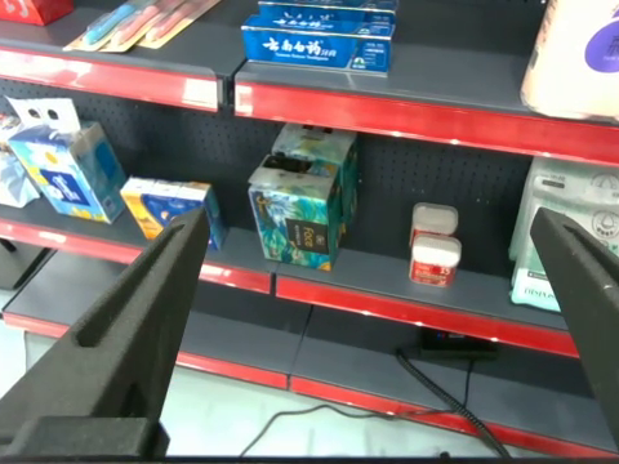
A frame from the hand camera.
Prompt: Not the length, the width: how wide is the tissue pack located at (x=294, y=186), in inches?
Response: 5.9

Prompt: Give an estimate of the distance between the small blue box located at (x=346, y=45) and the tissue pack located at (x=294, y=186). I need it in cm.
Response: 23.6

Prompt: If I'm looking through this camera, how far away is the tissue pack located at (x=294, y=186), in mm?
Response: 664

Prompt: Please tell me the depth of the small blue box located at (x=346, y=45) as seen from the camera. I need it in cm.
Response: 49.4

